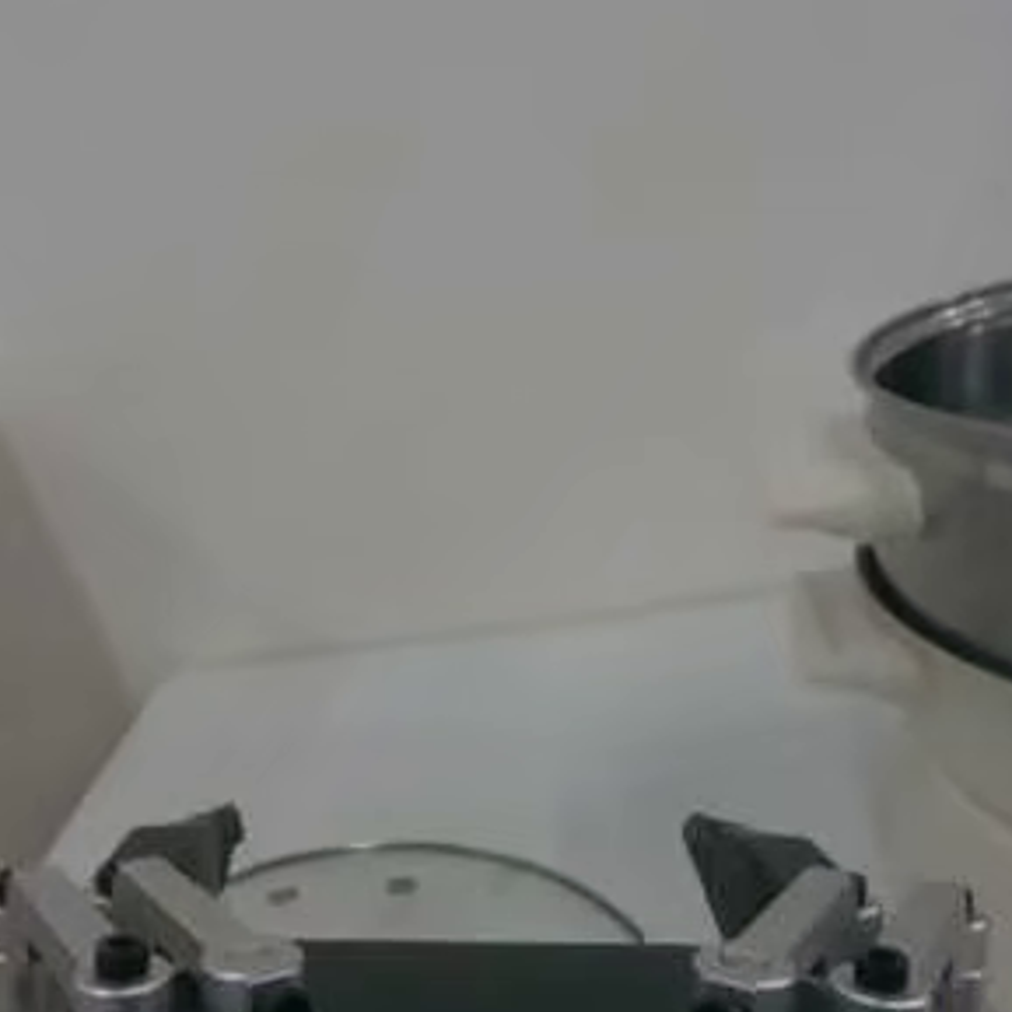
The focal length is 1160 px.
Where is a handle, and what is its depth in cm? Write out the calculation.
Position in the image: (852, 498)
Endpoints: (805, 464), (918, 527)
Span in the image = √((918 − 805)² + (527 − 464)²) = 129 px
Real span ≈ 4.2 cm
Depth = focal length × real span ÷ span in the image = 1160 × 4.2 ÷ 129 = 37.8 cm
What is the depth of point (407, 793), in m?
0.61
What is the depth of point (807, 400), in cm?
71.2
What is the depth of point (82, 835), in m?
0.63
